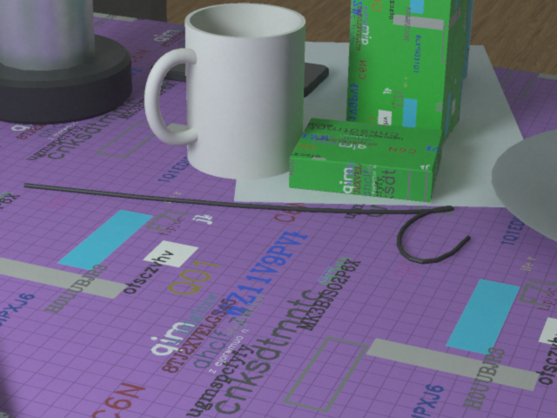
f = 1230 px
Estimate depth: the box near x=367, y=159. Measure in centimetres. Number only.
82.4
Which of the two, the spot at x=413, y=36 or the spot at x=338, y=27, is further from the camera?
spot at x=338, y=27
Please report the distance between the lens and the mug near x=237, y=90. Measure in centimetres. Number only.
82.0
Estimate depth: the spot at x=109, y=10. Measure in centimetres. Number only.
282.6
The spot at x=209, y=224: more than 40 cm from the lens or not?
Yes
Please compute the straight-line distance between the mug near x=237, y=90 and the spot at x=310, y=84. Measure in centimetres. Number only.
19.0
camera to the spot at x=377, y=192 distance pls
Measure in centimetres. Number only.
82.3
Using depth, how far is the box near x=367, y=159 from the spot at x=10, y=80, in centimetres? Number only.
28.5
